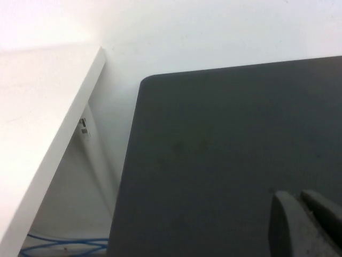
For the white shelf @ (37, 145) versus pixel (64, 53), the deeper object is pixel (64, 53).
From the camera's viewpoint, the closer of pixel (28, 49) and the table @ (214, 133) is the table @ (214, 133).
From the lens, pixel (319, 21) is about 61.2 cm away.
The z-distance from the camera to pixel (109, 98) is 74.1 cm.
